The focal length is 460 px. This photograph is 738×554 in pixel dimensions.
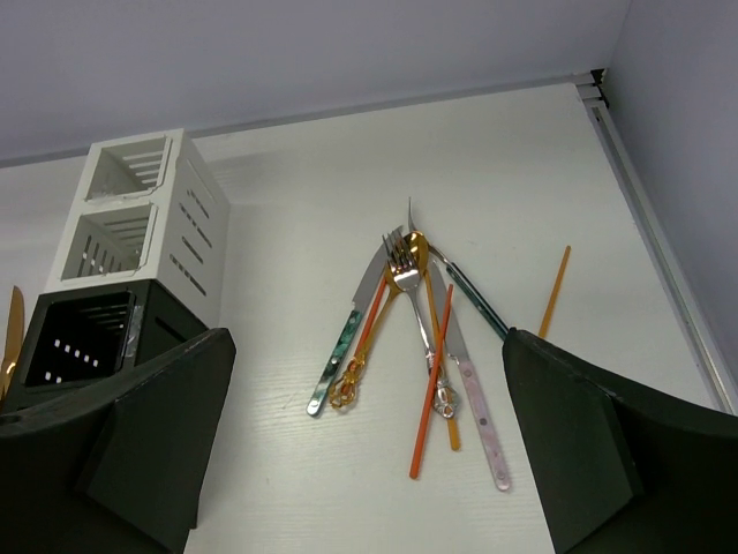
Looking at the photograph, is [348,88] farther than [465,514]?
Yes

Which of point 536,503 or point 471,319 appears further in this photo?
point 471,319

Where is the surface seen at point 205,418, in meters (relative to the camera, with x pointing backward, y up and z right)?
(-0.125, -0.040, -0.044)

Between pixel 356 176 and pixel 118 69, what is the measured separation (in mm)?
357

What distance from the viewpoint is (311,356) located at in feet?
1.528

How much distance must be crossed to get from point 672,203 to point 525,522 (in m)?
0.371

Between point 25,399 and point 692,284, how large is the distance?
0.614m

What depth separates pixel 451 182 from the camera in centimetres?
55.0

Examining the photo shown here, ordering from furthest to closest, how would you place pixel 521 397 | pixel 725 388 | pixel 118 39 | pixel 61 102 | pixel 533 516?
pixel 61 102 → pixel 118 39 → pixel 725 388 → pixel 533 516 → pixel 521 397

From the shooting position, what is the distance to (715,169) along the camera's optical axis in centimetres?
42.9

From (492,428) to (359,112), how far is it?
1.493ft

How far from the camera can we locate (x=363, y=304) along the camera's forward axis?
483mm

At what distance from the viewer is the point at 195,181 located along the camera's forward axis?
48.7cm

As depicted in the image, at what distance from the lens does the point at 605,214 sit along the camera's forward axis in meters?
0.495

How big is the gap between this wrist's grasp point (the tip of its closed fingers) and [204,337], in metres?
0.050

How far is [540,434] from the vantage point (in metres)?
0.115

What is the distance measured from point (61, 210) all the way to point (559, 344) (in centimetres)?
66.1

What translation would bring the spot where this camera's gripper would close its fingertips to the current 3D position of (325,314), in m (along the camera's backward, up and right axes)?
(-0.337, -0.021, -0.042)

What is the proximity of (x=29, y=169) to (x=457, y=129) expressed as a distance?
0.640 meters

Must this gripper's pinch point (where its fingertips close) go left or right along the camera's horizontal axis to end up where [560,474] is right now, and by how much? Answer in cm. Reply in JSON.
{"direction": "right", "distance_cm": 4.5}

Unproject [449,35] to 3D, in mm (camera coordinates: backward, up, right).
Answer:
(-581, 309, 109)

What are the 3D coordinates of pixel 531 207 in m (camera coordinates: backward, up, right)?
(-0.515, 0.077, 0.189)

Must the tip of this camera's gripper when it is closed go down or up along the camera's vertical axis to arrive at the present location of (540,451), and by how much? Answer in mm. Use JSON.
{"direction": "down", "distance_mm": 24}

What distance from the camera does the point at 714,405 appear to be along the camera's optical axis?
0.387m

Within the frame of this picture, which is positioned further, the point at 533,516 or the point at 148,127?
the point at 148,127

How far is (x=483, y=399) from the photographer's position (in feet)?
1.370

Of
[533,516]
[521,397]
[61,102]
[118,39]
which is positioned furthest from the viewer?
[61,102]
